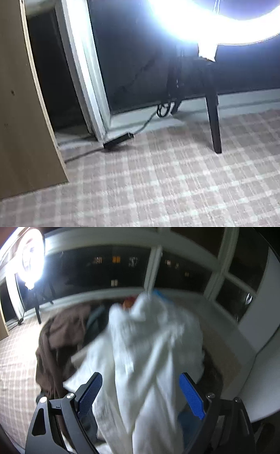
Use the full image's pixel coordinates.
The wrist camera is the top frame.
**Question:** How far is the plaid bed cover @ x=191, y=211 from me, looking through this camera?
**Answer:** Approximately 0.384 meters.

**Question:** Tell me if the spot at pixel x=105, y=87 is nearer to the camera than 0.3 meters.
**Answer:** no

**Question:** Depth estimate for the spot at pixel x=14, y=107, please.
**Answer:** Around 0.437 meters.

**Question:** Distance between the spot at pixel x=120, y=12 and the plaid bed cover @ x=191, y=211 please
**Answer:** I get 0.414 meters.

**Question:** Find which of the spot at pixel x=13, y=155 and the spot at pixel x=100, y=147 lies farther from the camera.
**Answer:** The farther one is the spot at pixel x=100, y=147.

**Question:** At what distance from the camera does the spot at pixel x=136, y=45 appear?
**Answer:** Looks like 0.548 meters.

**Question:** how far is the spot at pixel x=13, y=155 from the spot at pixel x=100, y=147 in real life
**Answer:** I'd say 0.201 meters.

